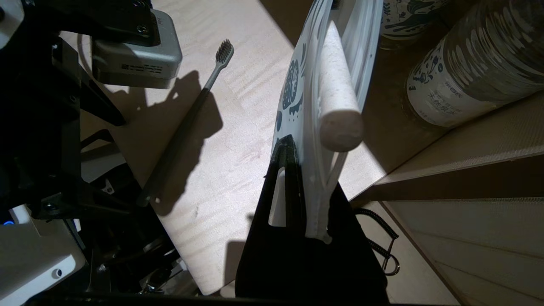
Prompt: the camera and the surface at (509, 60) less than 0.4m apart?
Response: yes

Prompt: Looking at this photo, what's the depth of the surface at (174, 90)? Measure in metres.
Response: 0.278m

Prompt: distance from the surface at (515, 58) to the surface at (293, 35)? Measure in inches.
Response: 7.5in

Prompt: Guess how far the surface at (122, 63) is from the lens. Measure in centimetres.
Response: 15.8cm

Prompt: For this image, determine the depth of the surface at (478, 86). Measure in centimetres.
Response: 18.5cm

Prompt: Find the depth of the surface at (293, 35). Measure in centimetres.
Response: 28.9cm

